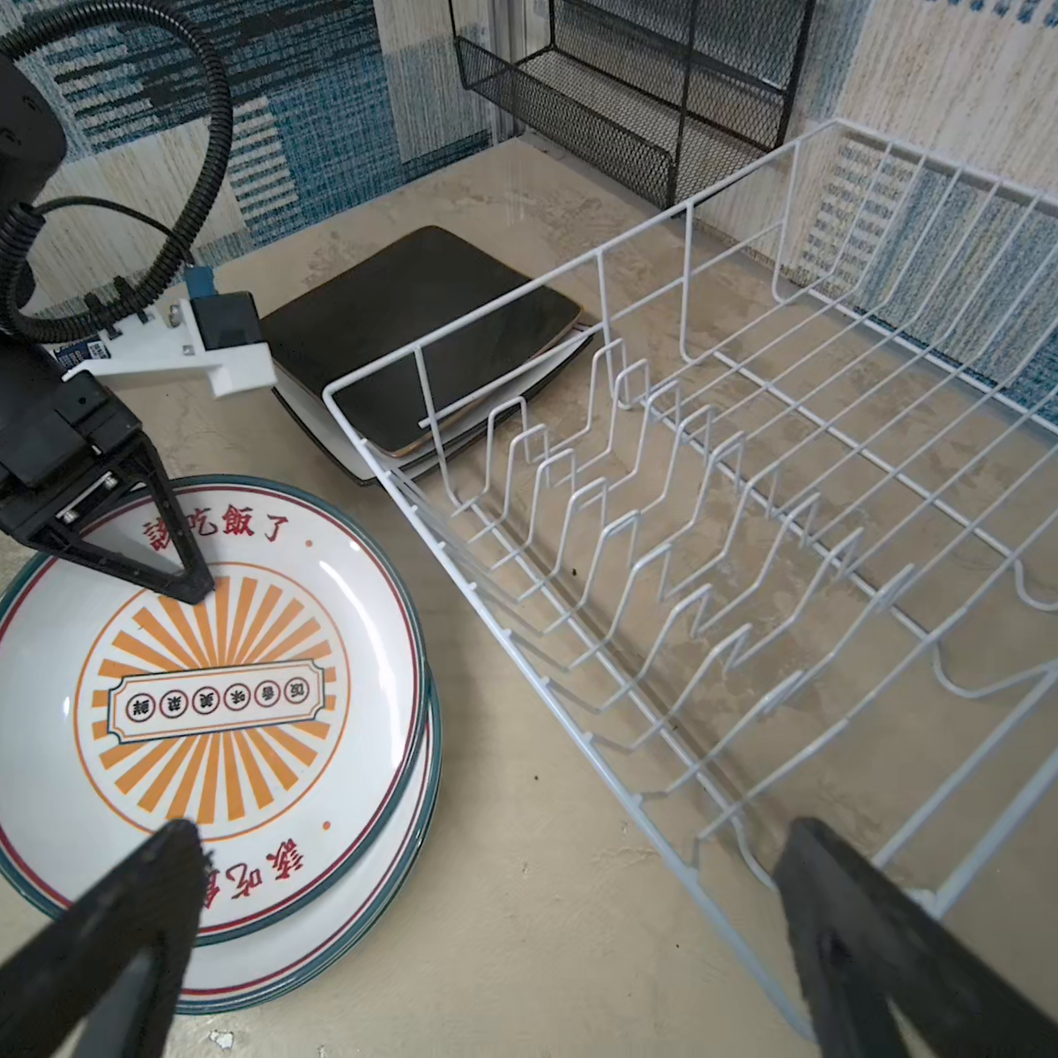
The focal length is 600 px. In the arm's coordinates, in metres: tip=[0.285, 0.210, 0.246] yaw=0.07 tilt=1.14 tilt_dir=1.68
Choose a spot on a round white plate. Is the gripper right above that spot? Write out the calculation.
Round white plate: pixel (234, 711)
Spot straight below the gripper: (521, 969)
Error right in the picture: about -0.141 m
Error up in the picture: about 0.099 m
Picture right, in the arm's axes = (cos(yaw), sin(yaw)) = (cos(0.07), sin(0.07)) = (0.998, 0.070)
Picture up, in the arm's axes = (-sin(yaw), cos(yaw)) = (-0.070, 0.998)
Move = error right * picture right + error up * picture up = -0.141 * (0.998, 0.070) + 0.099 * (-0.070, 0.998) = (-0.148, 0.089) m
New position = tip + move = (0.285, 0.210) + (-0.148, 0.089) = (0.137, 0.299) m
Length of the move = sqrt((-0.148)^2 + 0.089^2) = 0.173 m
Lined up (within 0.02 m)? 0.173 >= 0.02, so no
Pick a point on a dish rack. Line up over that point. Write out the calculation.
Dish rack: pixel (899, 468)
Spot straight below the gripper: (521, 969)
Error right in the picture: about 0.269 m
Error up in the picture: about 0.259 m
Picture right, in the arm's axes = (cos(yaw), sin(yaw)) = (cos(0.07), sin(0.07)) = (0.998, 0.070)
Picture up, in the arm's axes = (-sin(yaw), cos(yaw)) = (-0.070, 0.998)
Move = error right * picture right + error up * picture up = 0.269 * (0.998, 0.070) + 0.259 * (-0.070, 0.998) = (0.250, 0.277) m
New position = tip + move = (0.285, 0.210) + (0.250, 0.277) = (0.535, 0.487) m
Length of the move = sqrt(0.250^2 + 0.277^2) = 0.373 m
Lined up to begin with (within 0.02 m)? 0.373 >= 0.02, so no
